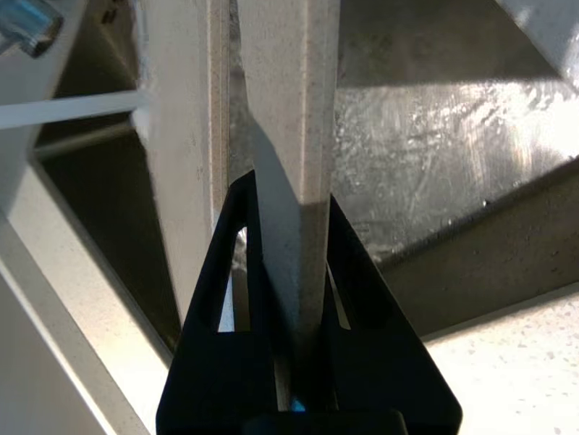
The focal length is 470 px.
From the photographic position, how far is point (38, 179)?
56.6cm

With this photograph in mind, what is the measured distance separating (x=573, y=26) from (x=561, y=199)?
0.215 meters

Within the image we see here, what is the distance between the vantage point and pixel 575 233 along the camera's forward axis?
1.121 feet

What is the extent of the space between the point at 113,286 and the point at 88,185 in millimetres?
143

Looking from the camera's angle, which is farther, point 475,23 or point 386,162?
point 386,162

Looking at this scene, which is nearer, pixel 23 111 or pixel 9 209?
pixel 23 111

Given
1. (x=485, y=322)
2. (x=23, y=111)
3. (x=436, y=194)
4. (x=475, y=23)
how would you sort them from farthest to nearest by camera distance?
(x=436, y=194)
(x=475, y=23)
(x=485, y=322)
(x=23, y=111)

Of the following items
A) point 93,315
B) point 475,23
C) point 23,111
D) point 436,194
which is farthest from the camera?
point 93,315

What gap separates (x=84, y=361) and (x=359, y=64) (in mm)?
545

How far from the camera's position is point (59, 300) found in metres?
0.663

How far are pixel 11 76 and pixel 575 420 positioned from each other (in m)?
0.605

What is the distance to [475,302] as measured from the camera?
0.350 metres

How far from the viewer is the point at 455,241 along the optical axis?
49.9 cm

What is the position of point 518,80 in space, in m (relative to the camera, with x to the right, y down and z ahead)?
(0.201, -0.122, 0.436)

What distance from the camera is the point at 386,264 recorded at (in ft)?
1.910

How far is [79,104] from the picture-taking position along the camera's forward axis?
0.261 meters

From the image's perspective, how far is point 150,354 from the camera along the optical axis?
1.901 feet

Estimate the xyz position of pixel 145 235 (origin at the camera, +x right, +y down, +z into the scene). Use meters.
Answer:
(-0.199, 0.024, 0.624)

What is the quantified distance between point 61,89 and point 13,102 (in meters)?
0.085

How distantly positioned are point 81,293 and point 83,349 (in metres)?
0.097

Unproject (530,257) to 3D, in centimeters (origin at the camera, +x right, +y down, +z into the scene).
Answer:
(16.9, 2.8, 35.4)

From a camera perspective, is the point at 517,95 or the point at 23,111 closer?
the point at 23,111

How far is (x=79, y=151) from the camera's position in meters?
0.612
